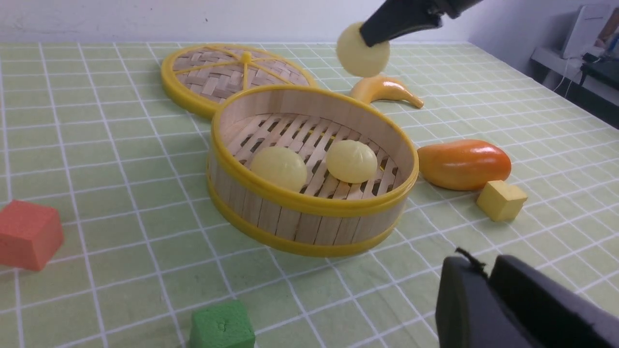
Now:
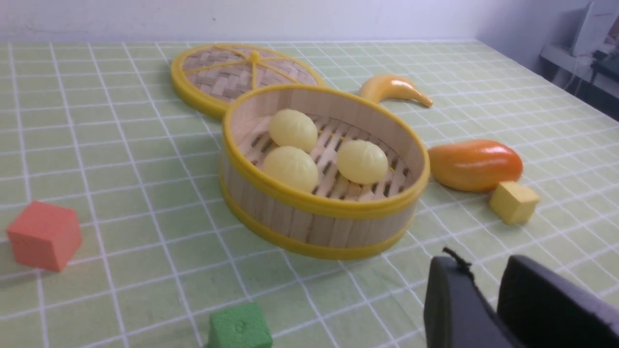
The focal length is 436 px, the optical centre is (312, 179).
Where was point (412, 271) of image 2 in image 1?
[399, 267]
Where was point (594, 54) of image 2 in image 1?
[584, 57]
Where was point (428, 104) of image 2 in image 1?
[419, 105]
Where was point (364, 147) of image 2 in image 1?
[354, 146]
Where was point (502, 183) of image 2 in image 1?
[490, 182]
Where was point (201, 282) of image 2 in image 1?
[185, 281]
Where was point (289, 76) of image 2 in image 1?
[281, 76]
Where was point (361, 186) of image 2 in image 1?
[350, 185]
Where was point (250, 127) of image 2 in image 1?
[239, 127]
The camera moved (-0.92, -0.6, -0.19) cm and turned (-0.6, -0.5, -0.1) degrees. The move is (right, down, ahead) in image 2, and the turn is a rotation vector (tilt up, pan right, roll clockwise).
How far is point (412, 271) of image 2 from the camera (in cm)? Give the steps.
Same point in image 1: (399, 267)
Lens distortion: small
Without the rotation = (399, 267) rotated by (0.6, 0.5, 0.1) degrees = (403, 263)
Disparity in x = 403 - 412 = -9 px, too small to triangulate
Estimated depth ≈ 42.5 cm
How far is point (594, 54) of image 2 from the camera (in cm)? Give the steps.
Same point in image 1: (584, 57)
Lens distortion: small
Without the rotation = (584, 57) rotated by (0.6, 0.5, 0.1) degrees = (590, 52)
Disparity in x = 590 - 594 = -4 px, too small to triangulate
Estimated depth ≈ 125.7 cm
